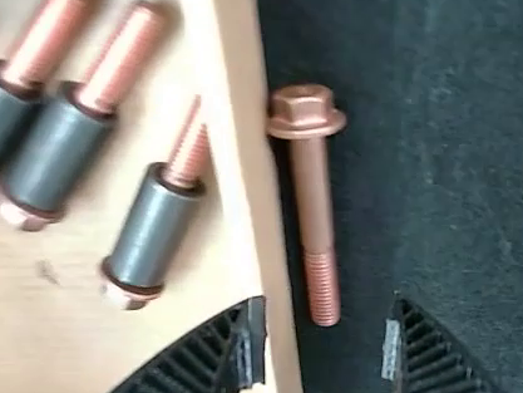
Out of the cardboard box and the copper bolt at (116, 69), which one is the farther away?
The cardboard box
